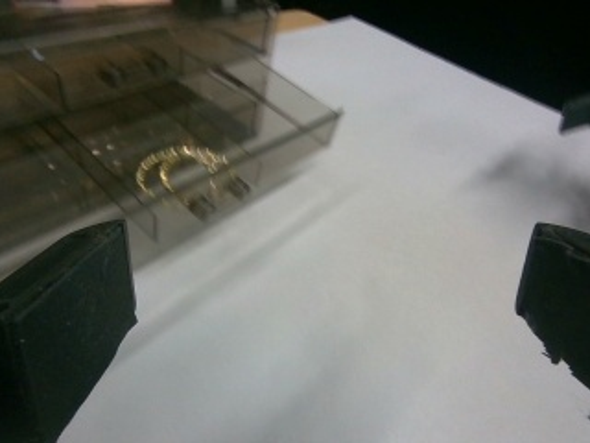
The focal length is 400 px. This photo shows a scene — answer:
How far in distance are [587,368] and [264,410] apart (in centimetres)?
14.3

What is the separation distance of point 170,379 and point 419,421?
4.76 inches

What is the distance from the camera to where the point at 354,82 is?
0.455m

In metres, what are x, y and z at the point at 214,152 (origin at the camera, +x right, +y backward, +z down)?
(-0.059, -0.292, -0.051)

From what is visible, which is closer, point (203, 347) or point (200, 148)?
point (203, 347)

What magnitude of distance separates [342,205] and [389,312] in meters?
0.091

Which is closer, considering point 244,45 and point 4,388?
point 4,388

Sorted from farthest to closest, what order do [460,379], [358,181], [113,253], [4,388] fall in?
[358,181] > [460,379] > [113,253] > [4,388]

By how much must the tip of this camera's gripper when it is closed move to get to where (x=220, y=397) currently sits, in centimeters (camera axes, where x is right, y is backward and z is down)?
(-4.2, -6.9, 7.3)

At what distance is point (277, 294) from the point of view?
0.754 ft

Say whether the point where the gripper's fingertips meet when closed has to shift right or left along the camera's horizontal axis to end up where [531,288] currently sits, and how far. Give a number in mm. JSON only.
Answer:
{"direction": "right", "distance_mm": 42}

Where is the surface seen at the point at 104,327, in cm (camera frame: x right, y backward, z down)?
(-3.7, -7.6, 2.0)

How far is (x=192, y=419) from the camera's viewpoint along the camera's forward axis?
0.569ft

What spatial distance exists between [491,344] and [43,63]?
10.79 inches

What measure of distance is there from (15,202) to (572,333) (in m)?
0.254

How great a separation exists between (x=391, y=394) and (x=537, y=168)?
1.012ft

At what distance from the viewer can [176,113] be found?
9.69 inches

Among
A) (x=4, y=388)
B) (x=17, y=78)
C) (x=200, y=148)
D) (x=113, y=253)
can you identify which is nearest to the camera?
(x=4, y=388)

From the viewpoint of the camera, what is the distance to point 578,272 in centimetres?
7.3

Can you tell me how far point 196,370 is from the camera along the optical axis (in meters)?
0.189

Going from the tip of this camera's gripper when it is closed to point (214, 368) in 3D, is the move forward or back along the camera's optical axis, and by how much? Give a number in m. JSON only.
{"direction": "forward", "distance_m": 0.078}

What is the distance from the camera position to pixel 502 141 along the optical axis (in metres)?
0.424

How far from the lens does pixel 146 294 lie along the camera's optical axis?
0.696ft

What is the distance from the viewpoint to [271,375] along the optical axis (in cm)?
19.5

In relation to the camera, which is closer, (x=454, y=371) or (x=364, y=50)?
(x=454, y=371)

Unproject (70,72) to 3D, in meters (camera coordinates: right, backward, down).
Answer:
(-0.105, -0.184, -0.070)

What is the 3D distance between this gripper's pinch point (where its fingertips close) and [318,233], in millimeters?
158
